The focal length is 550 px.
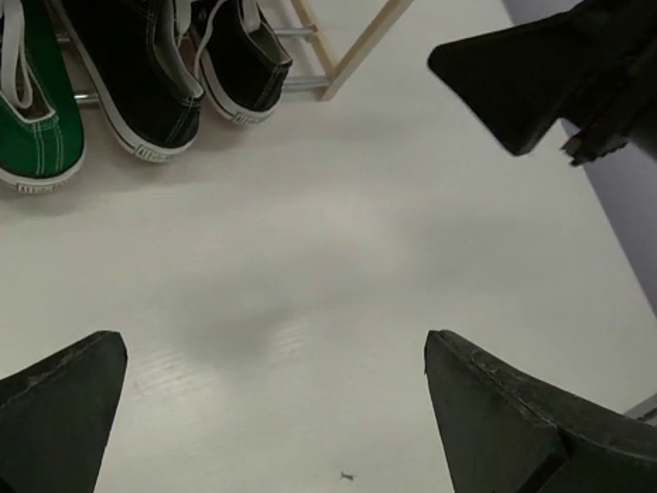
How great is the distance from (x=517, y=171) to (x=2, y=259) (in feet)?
1.917

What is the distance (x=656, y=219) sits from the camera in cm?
77.1

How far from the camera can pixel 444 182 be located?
24.92 inches

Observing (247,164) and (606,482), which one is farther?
(247,164)

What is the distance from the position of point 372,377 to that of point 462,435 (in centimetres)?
37.2

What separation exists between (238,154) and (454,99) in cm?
32.3

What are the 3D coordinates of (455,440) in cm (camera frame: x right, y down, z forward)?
(2.9, 4.4, 12.6)

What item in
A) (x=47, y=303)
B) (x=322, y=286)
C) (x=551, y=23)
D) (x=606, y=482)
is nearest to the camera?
(x=606, y=482)

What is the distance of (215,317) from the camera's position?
0.432 metres

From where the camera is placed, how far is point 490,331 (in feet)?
1.909

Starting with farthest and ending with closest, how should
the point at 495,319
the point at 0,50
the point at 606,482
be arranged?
the point at 495,319 > the point at 0,50 > the point at 606,482

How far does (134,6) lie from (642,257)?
71.8 centimetres

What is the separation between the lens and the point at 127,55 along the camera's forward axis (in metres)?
0.393

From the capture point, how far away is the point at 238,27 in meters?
0.438

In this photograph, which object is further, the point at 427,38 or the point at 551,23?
the point at 427,38

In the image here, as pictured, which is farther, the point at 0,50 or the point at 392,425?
the point at 392,425

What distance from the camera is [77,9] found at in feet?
1.339

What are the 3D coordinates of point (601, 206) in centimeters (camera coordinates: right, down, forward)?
(37.3, -5.3, 78.2)

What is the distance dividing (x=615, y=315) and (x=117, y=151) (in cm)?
60.9

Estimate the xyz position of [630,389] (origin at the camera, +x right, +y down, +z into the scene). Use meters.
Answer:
(0.358, 0.170, 0.663)

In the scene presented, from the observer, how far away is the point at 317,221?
0.522 meters

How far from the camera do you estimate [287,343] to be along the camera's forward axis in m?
0.456

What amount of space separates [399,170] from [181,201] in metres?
0.250
